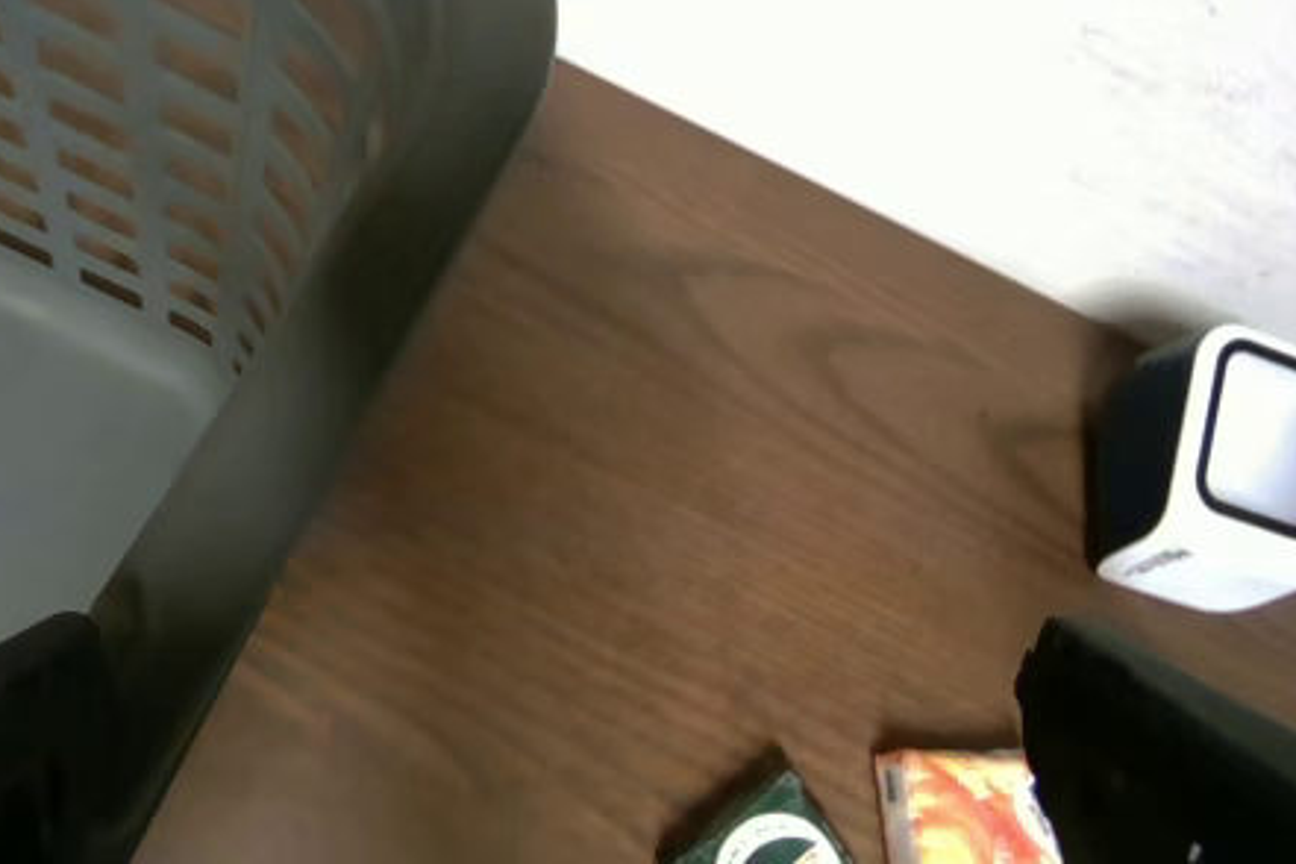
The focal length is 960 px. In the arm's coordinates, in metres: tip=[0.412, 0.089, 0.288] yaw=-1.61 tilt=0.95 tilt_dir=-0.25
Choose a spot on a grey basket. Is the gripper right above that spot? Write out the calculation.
Grey basket: at (80, 72)
Where the gripper would land: (312, 773)
Offset right in the picture ≈ -0.096 m
Offset up in the picture ≈ 0.166 m
Picture right, in the arm's axes = (cos(yaw), sin(yaw)) = (cos(-1.61), sin(-1.61)) = (-0.039, -0.999)
Picture up, in the arm's axes = (-sin(yaw), cos(yaw)) = (0.999, -0.039)
Move = offset right × picture right + offset up × picture up = -0.096 × (-0.039, -0.999) + 0.166 × (0.999, -0.039) = (0.170, 0.089) m
Target = tip + move = (0.412, 0.089) + (0.170, 0.089) = (0.582, 0.178) m
Distance to move = √(0.170² + 0.089²) = 0.192 m
Lined up (within 0.02 m)? 0.192 ≥ 0.02, so no
